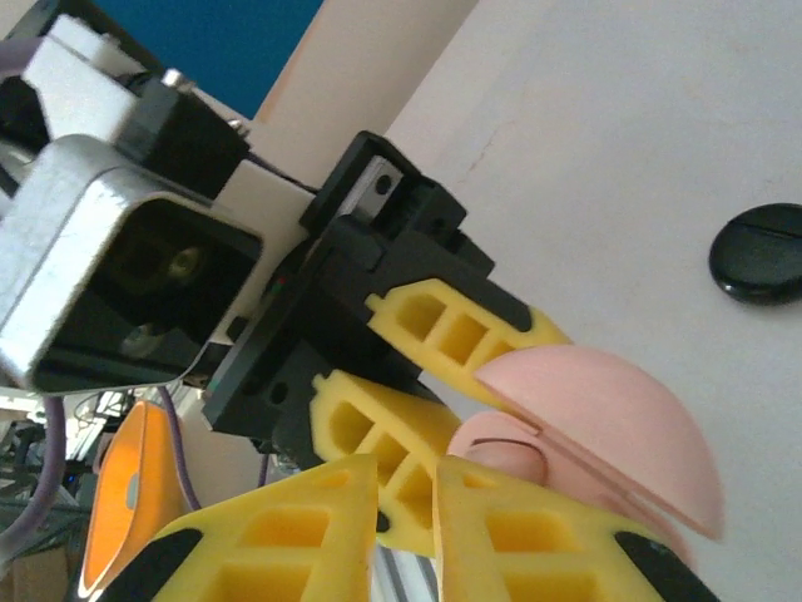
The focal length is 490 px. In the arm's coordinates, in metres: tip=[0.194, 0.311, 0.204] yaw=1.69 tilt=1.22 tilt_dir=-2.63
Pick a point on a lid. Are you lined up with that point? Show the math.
Lid: pixel (614, 414)
Where the gripper would land if it went straight down: (737, 557)
Gap right in the picture ≈ 0.039 m, after correcting for the viewing angle (in raw pixels, the point is left of the landing spot)
Gap up in the picture ≈ 0.004 m
Picture right, in the arm's axes = (cos(yaw), sin(yaw)) = (cos(1.69), sin(1.69)) = (-0.119, 0.993)
Picture up, in the arm's axes = (-sin(yaw), cos(yaw)) = (-0.993, -0.119)
Move = gap right × picture right + gap up × picture up = 0.039 × (-0.119, 0.993) + 0.004 × (-0.993, -0.119) = (-0.009, 0.038) m
New position = tip + move = (0.194, 0.311) + (-0.009, 0.038) = (0.185, 0.349) m
Distance to move = √((-0.009)² + 0.038²) = 0.039 m
Lined up (within 0.02 m)? 0.039 ≥ 0.02, so no
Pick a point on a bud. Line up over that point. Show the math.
Bud: pixel (501, 445)
Where the gripper would land if it went straight down: (737, 557)
Gap right in the picture ≈ 0.012 m, after correcting for the viewing angle (in raw pixels, the point is left of the landing spot)
Gap up in the picture ≈ 0.007 m
Picture right, in the arm's axes = (cos(yaw), sin(yaw)) = (cos(1.69), sin(1.69)) = (-0.119, 0.993)
Picture up, in the arm's axes = (-sin(yaw), cos(yaw)) = (-0.993, -0.119)
Move = gap right × picture right + gap up × picture up = 0.012 × (-0.119, 0.993) + 0.007 × (-0.993, -0.119) = (-0.008, 0.011) m
New position = tip + move = (0.194, 0.311) + (-0.008, 0.011) = (0.186, 0.322) m
Distance to move = √((-0.008)² + 0.011²) = 0.014 m
Already lined up (within 0.02 m)? 0.014 < 0.02, so yes
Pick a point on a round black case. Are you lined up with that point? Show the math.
Round black case: pixel (760, 250)
Where the gripper would land if it went straight down: (737, 557)
Gap right in the picture ≈ 0.056 m
Gap up in the picture ≈ 0.120 m
Picture right, in the arm's axes = (cos(yaw), sin(yaw)) = (cos(1.69), sin(1.69)) = (-0.119, 0.993)
Picture up, in the arm's axes = (-sin(yaw), cos(yaw)) = (-0.993, -0.119)
Move = gap right × picture right + gap up × picture up = 0.056 × (-0.119, 0.993) + 0.120 × (-0.993, -0.119) = (-0.126, 0.041) m
New position = tip + move = (0.194, 0.311) + (-0.126, 0.041) = (0.068, 0.352) m
Distance to move = √((-0.126)² + 0.041²) = 0.133 m
Lined up (within 0.02 m)? 0.133 ≥ 0.02, so no
